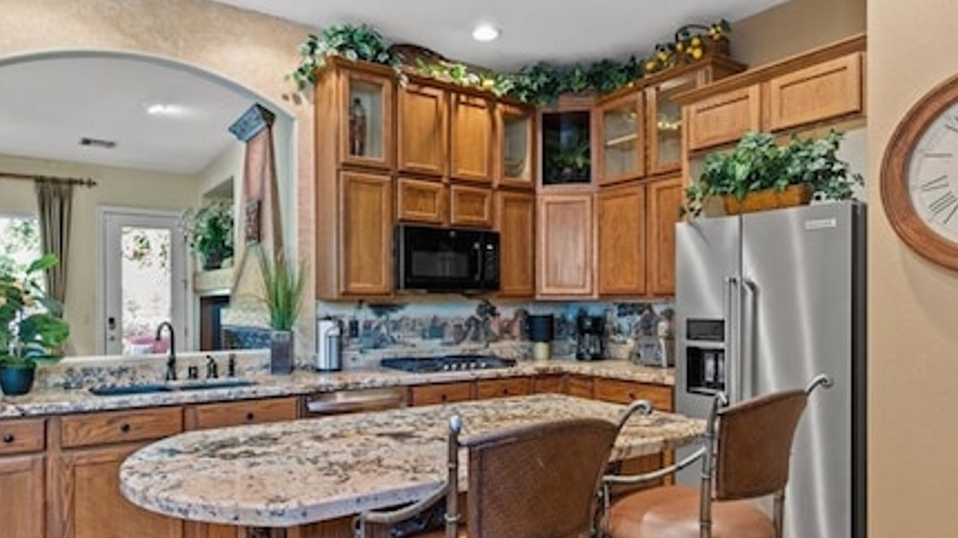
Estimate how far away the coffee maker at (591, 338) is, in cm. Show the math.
Edges: (588, 312), (588, 361)
Actual size: about 36.1 cm
Apparent size = 361 - 312 = 49 px
Focal length: about 660 px
Depth = focal length * actual size / apparent size = 660 * 36.1 / 49 = 486.2 cm
